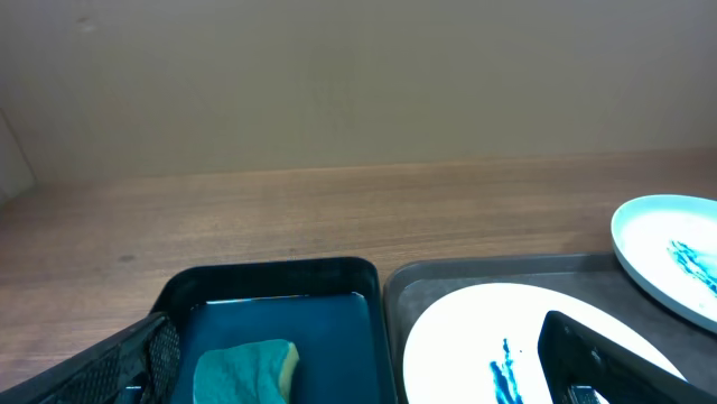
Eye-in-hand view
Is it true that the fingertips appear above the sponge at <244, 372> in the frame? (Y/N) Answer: Y
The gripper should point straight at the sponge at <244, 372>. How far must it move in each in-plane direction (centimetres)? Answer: 7.6 left and 13.8 down
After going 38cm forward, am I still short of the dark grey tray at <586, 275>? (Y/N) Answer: N
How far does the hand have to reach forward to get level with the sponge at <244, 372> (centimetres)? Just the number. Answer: 9.9
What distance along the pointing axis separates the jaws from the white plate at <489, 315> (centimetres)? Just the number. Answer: 16.1
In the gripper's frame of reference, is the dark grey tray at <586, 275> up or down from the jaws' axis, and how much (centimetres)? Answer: 15.0 down
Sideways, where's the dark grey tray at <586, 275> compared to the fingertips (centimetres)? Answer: 22.6 right
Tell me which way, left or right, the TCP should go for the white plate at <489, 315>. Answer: right
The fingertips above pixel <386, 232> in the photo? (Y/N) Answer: N
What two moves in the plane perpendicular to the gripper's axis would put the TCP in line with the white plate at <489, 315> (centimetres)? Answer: 11.0 right and 14.6 down
